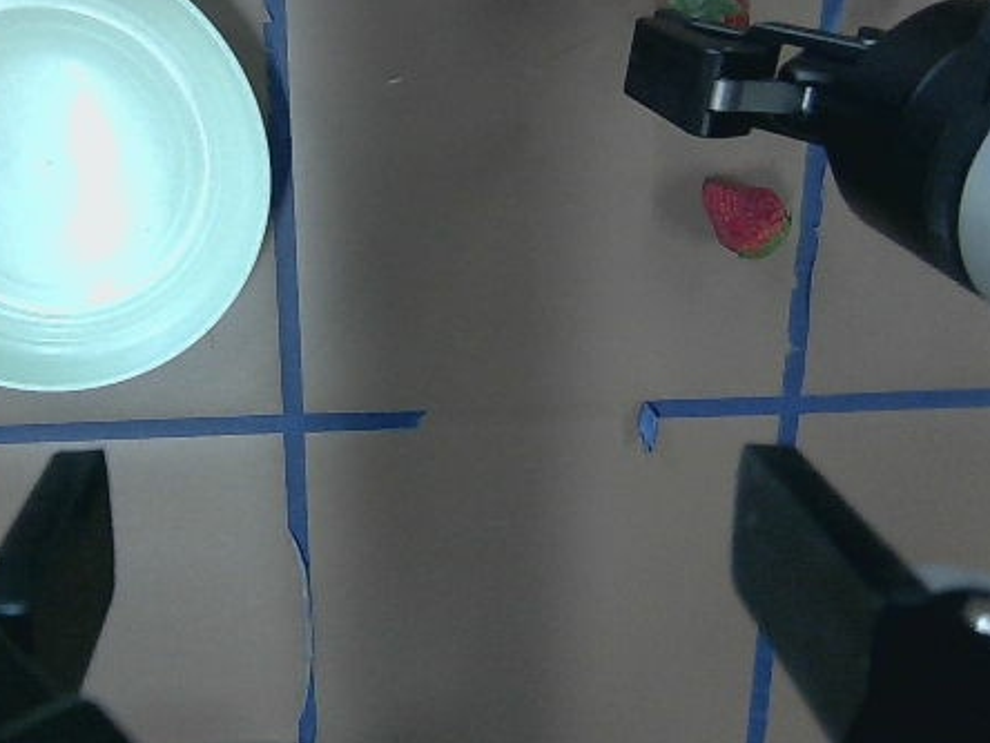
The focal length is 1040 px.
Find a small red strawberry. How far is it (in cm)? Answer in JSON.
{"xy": [752, 219], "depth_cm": 45.1}
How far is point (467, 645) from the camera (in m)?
0.542
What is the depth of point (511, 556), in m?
0.526
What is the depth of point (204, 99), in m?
0.445
